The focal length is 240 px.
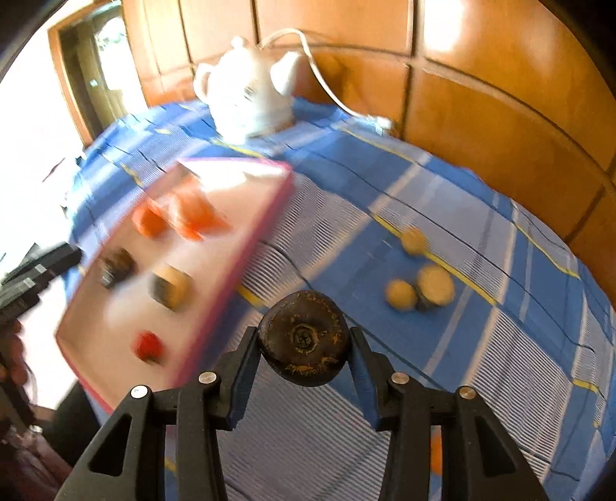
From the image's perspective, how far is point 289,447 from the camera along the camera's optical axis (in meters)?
0.131

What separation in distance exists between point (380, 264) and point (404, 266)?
0.081ft

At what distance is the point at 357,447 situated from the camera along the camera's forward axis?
130mm

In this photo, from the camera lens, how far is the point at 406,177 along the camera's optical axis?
28.5 centimetres

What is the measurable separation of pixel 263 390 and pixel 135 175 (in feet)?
1.401

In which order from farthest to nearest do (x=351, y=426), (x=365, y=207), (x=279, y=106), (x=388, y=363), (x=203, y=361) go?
(x=279, y=106)
(x=365, y=207)
(x=203, y=361)
(x=351, y=426)
(x=388, y=363)

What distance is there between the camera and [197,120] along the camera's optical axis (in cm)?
42.3

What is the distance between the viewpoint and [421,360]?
0.534ft

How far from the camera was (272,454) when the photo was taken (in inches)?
4.98

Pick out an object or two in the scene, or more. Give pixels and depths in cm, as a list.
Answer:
- blue checked cloth (481, 347): 16.0 cm
- fruit (304, 343): 10.2 cm

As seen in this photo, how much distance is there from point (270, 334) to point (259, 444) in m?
0.096

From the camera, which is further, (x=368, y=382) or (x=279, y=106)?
(x=279, y=106)

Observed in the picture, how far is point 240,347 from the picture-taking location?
98mm

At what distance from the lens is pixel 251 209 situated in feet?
0.827

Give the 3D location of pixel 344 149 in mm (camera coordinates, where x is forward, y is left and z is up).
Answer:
(313, -61, 176)

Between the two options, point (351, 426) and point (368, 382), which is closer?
point (368, 382)

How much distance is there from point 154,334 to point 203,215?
0.391 ft

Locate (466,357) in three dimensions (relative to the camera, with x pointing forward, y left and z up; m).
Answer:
(0.158, -0.140, -0.075)
